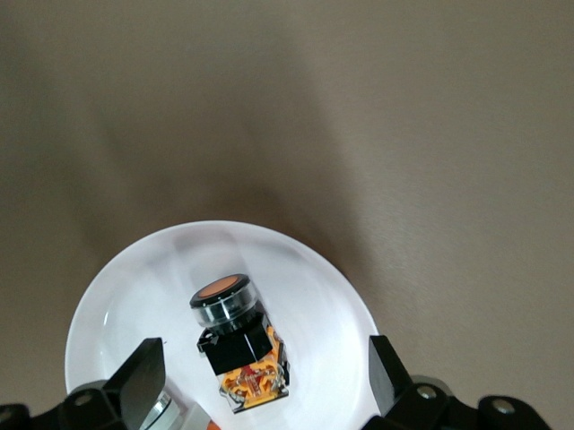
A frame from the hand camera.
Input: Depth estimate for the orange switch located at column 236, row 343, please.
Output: It's roughly 183 mm from the lens.
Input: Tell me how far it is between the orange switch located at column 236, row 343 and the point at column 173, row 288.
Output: Around 54 mm.
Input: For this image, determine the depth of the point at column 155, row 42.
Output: Looks like 197 mm.
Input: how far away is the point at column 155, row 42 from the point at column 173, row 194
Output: Just about 88 mm.
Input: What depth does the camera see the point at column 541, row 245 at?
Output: It's roughly 197 mm from the lens.
